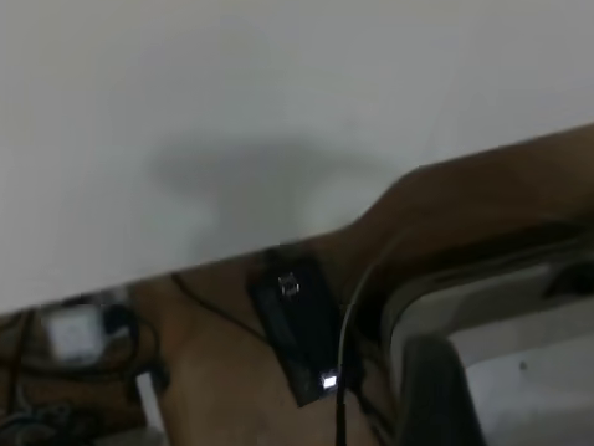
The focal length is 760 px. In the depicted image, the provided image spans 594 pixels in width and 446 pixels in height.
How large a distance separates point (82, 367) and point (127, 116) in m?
0.99

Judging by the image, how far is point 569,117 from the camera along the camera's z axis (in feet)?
1.52

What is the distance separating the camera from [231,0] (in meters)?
0.45

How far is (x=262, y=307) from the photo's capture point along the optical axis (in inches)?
52.37

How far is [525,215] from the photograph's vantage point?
1.41m

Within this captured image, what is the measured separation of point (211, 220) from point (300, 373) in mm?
918

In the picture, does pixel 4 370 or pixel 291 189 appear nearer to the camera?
pixel 291 189

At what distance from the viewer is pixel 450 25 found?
0.46m

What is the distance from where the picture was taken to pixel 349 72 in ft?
1.51

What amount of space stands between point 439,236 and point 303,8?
1.00 metres

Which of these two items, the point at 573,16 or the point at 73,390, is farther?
the point at 73,390

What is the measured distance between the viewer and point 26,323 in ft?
4.41

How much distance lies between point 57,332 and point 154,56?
95.3 centimetres

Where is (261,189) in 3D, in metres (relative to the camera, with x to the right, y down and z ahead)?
(-0.022, -0.021, 0.464)

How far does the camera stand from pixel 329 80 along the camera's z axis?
45.9 cm

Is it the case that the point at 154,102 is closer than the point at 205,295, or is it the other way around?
the point at 154,102

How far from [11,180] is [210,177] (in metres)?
0.12

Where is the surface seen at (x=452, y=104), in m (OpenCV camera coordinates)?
(0.095, -0.072, 0.462)

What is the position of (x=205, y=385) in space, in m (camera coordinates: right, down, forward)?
(-0.166, 0.297, 1.393)

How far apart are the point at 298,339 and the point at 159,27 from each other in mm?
941

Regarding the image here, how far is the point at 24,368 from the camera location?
4.442 feet
